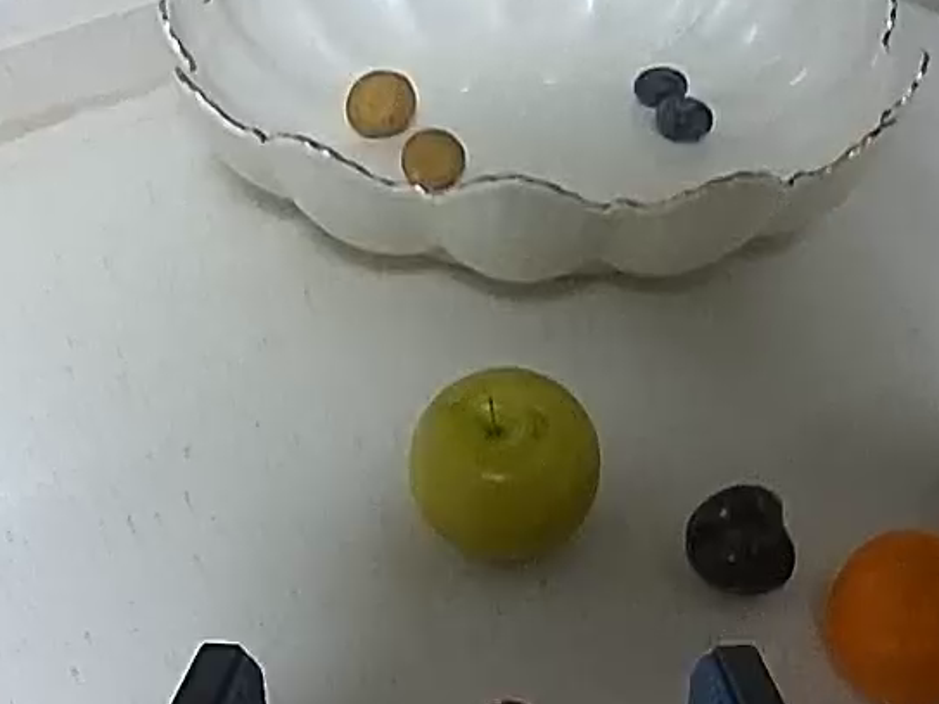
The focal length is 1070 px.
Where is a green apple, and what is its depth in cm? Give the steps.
Location: (502, 445)
Edge pixels: (504, 369), (504, 561)
Apparent size = 561 - 369 = 192 px
True size ≈ 4.8 cm
Distance = focal length · true size / apparent size = 1070 · 4.8 / 192 = 26.8 cm
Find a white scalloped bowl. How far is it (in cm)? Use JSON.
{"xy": [521, 16], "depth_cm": 48.1}
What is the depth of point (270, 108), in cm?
40.6
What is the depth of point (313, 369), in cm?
33.4
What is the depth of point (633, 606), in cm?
27.1
